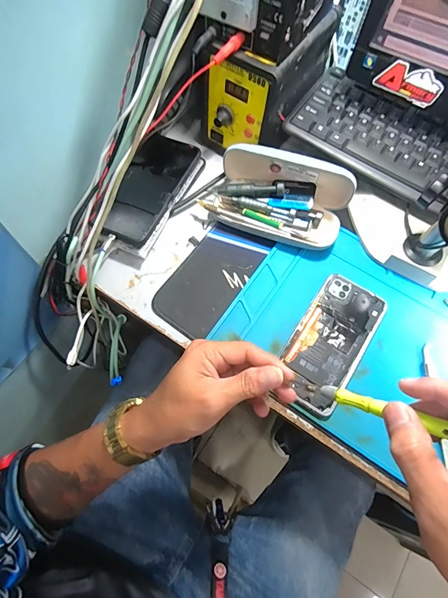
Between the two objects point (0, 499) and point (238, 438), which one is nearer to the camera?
point (0, 499)

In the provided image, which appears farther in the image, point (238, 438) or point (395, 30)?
point (238, 438)

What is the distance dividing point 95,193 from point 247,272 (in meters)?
0.195

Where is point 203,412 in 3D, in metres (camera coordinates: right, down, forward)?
(-0.017, 0.092, 0.272)

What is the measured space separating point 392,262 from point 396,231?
4.1cm

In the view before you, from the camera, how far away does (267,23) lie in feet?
1.138

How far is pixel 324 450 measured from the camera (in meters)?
0.519

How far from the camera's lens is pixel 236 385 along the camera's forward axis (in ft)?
0.908

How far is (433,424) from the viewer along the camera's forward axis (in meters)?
0.210

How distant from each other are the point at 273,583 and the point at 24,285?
19.07 inches

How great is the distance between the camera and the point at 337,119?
452 millimetres

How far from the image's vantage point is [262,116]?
41.8 centimetres

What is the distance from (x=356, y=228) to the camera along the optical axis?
1.484 feet

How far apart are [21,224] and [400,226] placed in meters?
0.443

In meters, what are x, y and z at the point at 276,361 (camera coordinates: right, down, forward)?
(0.043, 0.053, 0.288)

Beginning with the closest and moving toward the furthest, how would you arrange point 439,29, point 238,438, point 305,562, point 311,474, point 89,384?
1. point 439,29
2. point 305,562
3. point 311,474
4. point 89,384
5. point 238,438

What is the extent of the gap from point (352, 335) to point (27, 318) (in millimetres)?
412

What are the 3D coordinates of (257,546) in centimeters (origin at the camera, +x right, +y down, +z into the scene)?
(4.4, 33.2, 45.1)

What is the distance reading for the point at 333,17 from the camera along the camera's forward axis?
420 mm

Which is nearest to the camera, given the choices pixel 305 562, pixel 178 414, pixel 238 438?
pixel 178 414

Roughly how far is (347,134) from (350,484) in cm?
47.2

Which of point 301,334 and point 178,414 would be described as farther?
point 301,334

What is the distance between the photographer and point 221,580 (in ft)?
1.344
